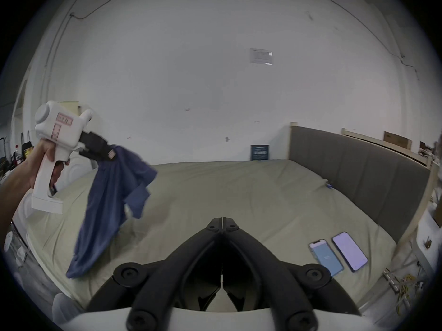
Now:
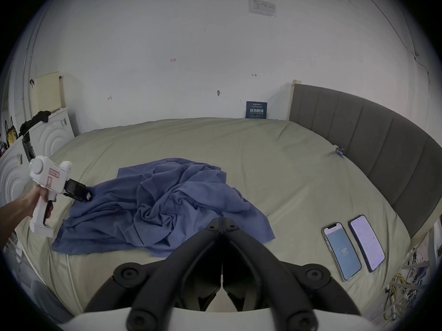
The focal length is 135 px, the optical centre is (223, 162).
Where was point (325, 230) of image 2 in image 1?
[311, 245]
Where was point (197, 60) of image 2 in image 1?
[207, 111]
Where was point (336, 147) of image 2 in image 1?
[326, 180]
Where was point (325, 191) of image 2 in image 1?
[313, 218]
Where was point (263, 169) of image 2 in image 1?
[266, 206]
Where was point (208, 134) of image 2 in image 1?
[221, 178]
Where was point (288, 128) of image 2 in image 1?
[287, 168]
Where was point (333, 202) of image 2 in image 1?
[319, 225]
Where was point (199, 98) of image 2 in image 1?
[210, 144]
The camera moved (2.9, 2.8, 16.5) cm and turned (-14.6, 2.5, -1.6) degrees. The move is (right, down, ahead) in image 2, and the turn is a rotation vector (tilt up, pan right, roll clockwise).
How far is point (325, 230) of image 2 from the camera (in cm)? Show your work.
In image 1: (311, 245)
Lens distortion: too large to triangulate
Estimated depth ≈ 22.3 cm
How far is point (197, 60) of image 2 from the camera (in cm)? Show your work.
In image 1: (207, 111)
Lens distortion: too large to triangulate
Estimated depth ≈ 78.6 cm
